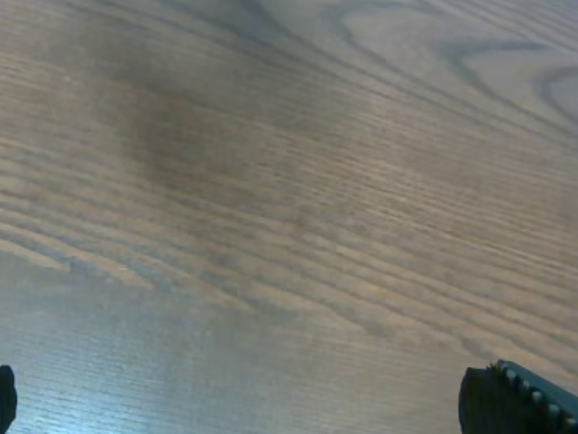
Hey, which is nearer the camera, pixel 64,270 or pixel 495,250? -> pixel 64,270
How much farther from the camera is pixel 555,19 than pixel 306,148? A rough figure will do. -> about 0.09 metres
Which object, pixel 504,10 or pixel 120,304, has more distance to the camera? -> pixel 504,10
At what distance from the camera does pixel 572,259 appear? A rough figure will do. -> about 0.45 metres
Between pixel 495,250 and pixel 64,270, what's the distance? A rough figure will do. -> about 0.34 metres
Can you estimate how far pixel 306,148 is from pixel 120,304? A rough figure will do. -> about 0.18 metres
